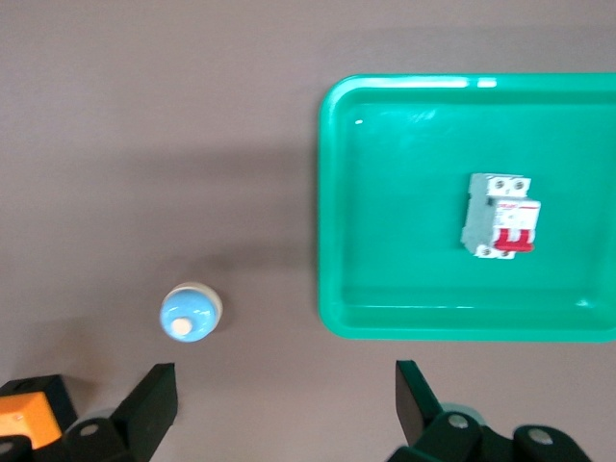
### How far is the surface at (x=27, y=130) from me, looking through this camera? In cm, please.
I'd estimate 38 centimeters.

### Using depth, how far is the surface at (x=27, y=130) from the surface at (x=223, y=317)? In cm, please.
My estimate is 28 centimeters.

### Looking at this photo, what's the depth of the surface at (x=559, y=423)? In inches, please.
The depth is 18 inches.

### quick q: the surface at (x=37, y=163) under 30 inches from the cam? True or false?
true

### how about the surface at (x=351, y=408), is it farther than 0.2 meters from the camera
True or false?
true

